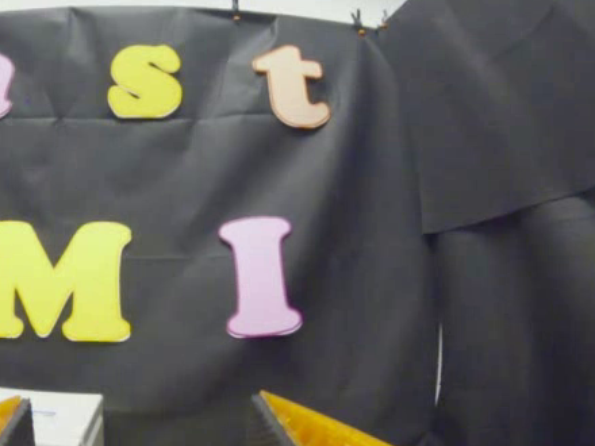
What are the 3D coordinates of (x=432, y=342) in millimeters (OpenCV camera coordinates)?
(352, 313, 999)

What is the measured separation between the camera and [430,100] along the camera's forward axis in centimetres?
109.0

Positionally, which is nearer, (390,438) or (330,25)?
(390,438)

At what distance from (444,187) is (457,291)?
0.276m

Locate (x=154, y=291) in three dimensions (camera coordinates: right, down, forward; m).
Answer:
(-0.293, 0.164, 0.859)

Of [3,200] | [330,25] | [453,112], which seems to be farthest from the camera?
[330,25]

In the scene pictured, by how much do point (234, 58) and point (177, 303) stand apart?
74.6cm

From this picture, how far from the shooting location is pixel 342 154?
1072mm

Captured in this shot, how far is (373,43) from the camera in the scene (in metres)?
1.278

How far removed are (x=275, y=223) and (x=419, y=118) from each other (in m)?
0.534

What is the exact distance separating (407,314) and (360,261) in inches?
7.27

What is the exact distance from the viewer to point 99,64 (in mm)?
970

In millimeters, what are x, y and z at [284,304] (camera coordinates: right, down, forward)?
(-22, 196, 922)

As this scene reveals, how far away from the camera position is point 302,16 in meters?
1.250

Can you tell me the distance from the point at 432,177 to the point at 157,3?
3.188 ft

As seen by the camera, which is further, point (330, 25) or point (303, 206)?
point (330, 25)

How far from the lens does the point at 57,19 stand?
96.5 cm

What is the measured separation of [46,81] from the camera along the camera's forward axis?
90.6 centimetres

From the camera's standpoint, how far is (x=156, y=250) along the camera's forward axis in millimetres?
886

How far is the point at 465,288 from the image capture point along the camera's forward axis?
94.8 cm

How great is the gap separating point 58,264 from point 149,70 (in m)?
0.602

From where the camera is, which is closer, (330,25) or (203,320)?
(203,320)

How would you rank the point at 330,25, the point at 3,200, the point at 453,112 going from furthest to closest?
the point at 330,25 > the point at 453,112 > the point at 3,200
